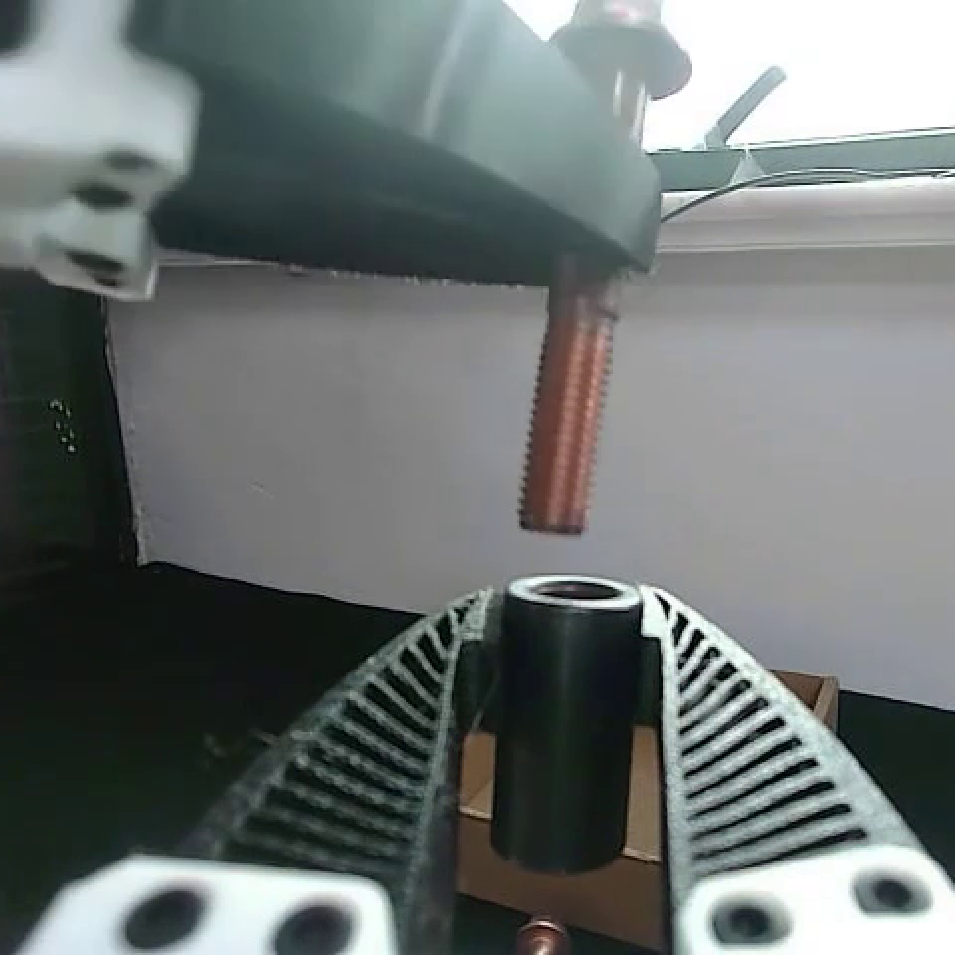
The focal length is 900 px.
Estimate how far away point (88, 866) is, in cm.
38.5
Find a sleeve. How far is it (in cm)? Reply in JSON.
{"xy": [566, 727], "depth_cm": 12.1}
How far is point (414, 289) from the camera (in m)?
0.601
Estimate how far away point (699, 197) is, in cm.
46.4
